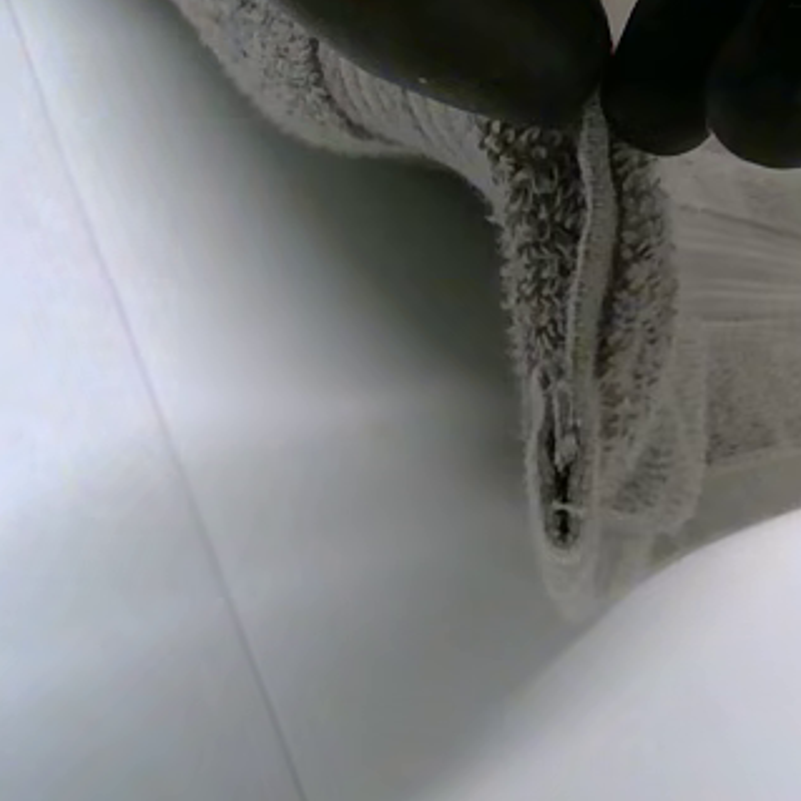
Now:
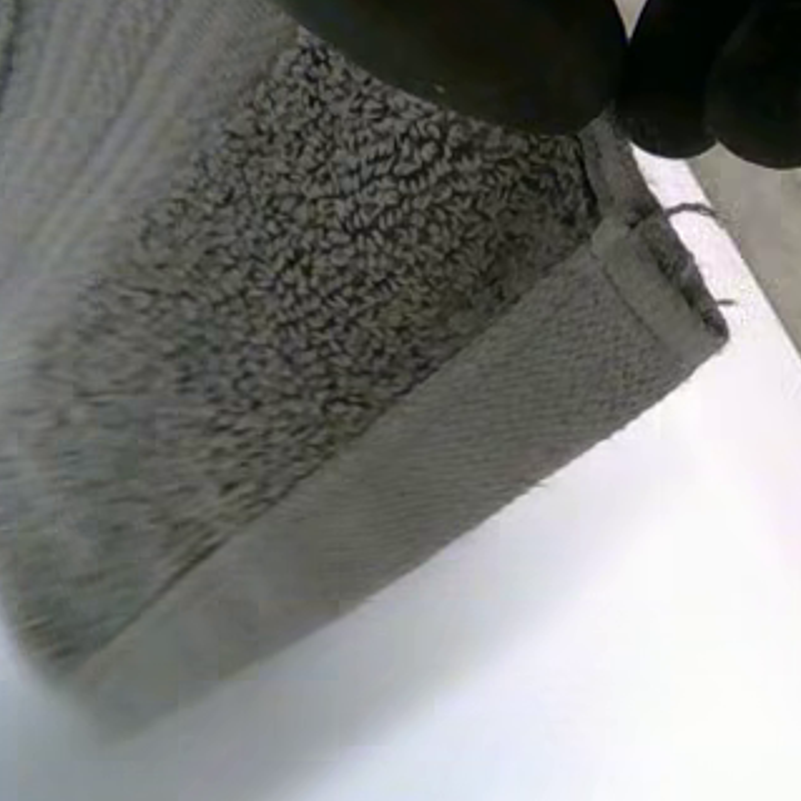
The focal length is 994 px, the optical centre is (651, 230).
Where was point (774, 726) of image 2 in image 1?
out of view
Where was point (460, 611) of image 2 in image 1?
out of view
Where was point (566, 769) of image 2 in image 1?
out of view
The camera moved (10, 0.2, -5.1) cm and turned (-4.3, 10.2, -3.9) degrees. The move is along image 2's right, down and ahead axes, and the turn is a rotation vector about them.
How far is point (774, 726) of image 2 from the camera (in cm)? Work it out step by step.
Same point in image 1: out of view, so can't triangulate
Depth by eye: about 46.2 cm
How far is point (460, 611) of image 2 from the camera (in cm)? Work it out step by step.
Same point in image 1: out of view, so can't triangulate
Depth by eye: about 36.8 cm
